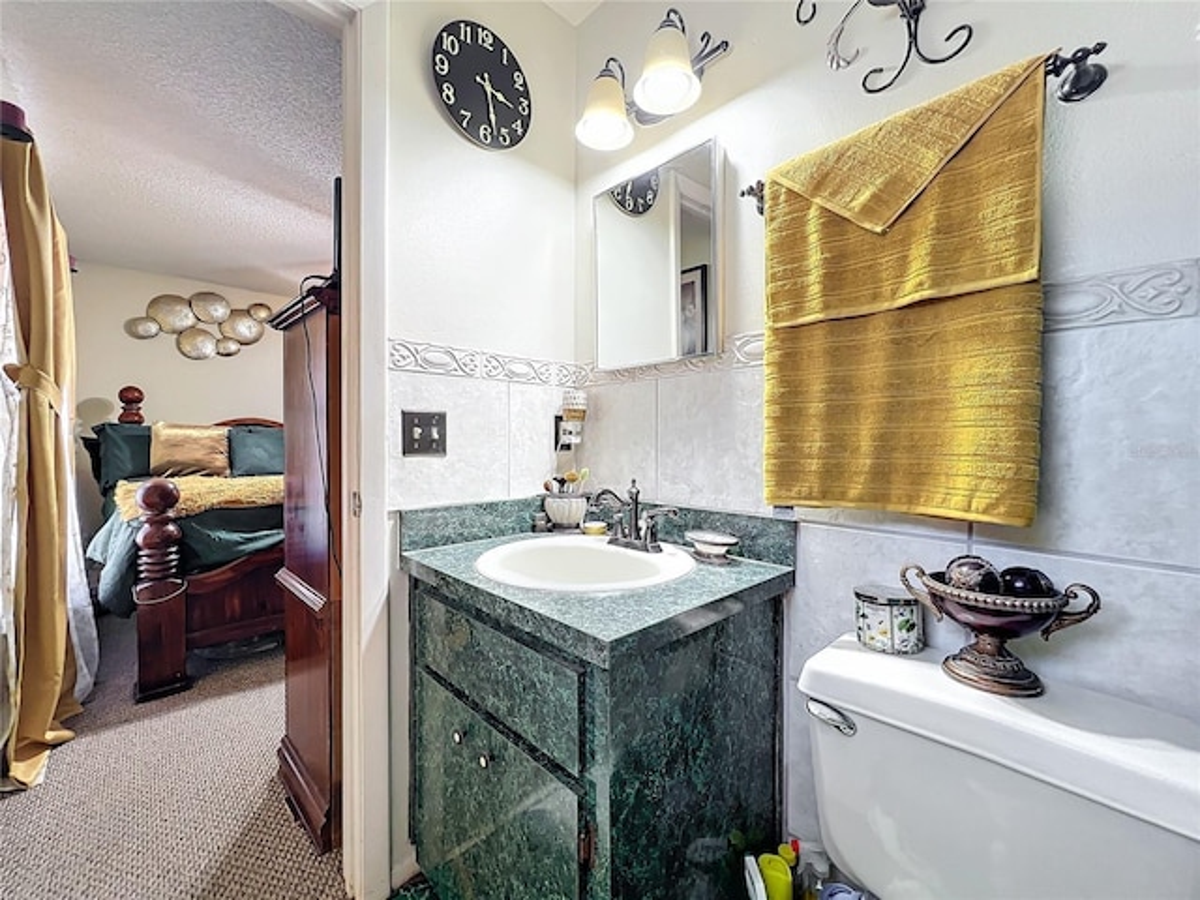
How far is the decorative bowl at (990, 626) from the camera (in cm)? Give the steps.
Opposite edges: (902, 566), (1096, 614)
True span ≈ 28.8 cm
Span in pixels = √((1096 - 902)² + (614 - 566)²) = 200 px
Focal length ≈ 490 px
Depth = focal length × true span / span in pixels = 490 × 28.8 / 200 = 70.6 cm
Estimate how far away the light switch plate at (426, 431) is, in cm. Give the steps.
Opposite edges: (423, 411), (423, 456)
True span ≈ 11.0 cm
Span in pixels = 456 - 411 = 45 px
Depth = focal length × true span / span in pixels = 490 × 11.0 / 45 = 119.8 cm
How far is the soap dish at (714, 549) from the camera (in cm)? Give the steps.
Opposite edges: (684, 536), (737, 546)
True span ≈ 12.1 cm
Span in pixels = √((737 - 684)² + (546 - 536)²) = 54 px
Depth = focal length × true span / span in pixels = 490 × 12.1 / 54 = 109.8 cm
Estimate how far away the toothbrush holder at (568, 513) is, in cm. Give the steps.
Opposite edges: (543, 508), (587, 508)
True span ≈ 12.2 cm
Span in pixels = 587 - 543 = 44 px
Depth = focal length × true span / span in pixels = 490 × 12.2 / 44 = 135.9 cm
